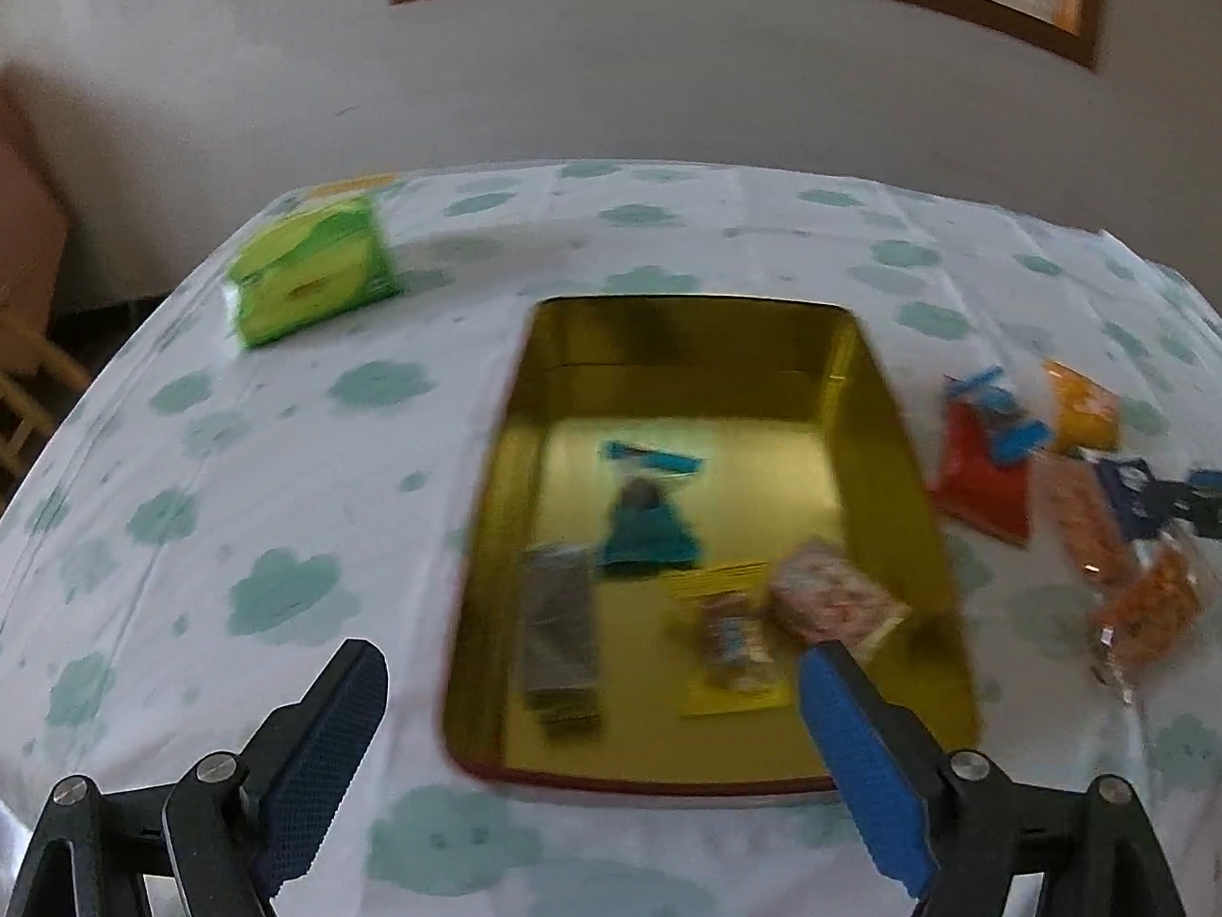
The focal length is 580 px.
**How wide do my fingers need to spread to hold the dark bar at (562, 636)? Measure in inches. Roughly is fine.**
about 1 inch

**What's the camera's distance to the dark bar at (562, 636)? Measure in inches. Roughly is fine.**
about 8 inches

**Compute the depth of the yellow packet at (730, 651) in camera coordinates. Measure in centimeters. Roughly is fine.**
about 20 centimeters

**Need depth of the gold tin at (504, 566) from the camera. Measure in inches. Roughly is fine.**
about 9 inches

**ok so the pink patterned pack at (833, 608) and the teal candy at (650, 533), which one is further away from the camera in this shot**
the teal candy

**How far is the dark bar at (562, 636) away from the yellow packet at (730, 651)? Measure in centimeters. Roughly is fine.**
about 6 centimeters

